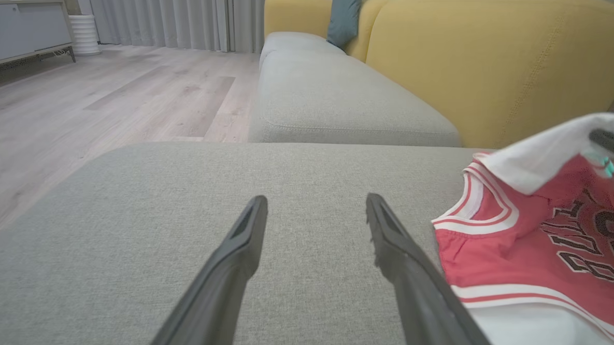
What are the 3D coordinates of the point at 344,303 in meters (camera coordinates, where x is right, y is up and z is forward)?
(0.029, -0.101, 0.190)

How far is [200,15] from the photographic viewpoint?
3.114 m

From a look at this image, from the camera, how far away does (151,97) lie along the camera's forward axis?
1.633 meters

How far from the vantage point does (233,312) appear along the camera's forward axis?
0.070 m

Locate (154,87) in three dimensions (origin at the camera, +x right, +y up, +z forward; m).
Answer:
(-1.081, 0.602, 1.824)

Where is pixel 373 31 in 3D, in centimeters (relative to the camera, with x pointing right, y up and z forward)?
(37.6, 79.1, 142.2)

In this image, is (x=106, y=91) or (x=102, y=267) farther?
(x=106, y=91)

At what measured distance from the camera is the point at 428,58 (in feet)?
2.934

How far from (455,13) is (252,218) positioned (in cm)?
100.5

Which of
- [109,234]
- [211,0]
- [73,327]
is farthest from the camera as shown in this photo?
[211,0]

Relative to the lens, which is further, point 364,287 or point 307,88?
point 307,88

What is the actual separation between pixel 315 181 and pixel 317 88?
0.491 meters

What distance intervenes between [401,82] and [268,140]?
75.0 cm

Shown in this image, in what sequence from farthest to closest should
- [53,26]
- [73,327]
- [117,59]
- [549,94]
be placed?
1. [117,59]
2. [53,26]
3. [549,94]
4. [73,327]

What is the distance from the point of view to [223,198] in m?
0.285

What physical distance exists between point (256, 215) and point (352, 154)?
336 mm

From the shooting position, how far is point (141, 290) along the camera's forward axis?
0.191 m

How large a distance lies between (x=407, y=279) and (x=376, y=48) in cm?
151.0

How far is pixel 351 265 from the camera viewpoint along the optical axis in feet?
0.713

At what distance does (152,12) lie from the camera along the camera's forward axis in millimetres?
3056

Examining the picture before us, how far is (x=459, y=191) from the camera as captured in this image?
0.319 m

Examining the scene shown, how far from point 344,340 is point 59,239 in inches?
10.71

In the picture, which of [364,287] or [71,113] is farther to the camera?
[71,113]
